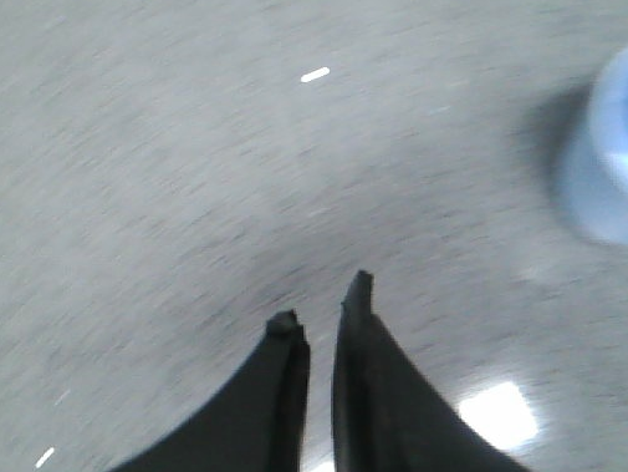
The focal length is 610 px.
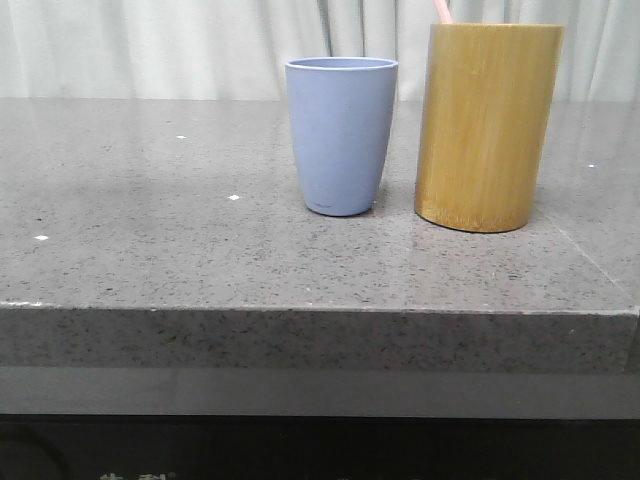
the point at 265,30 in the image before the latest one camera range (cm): 35.6
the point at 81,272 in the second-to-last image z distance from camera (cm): 34.0
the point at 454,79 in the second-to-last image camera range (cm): 33.8
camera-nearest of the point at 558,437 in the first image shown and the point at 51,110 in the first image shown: point at 558,437 in the first image shown
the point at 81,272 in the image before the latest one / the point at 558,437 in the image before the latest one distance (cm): 26.1
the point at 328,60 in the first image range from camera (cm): 34.8
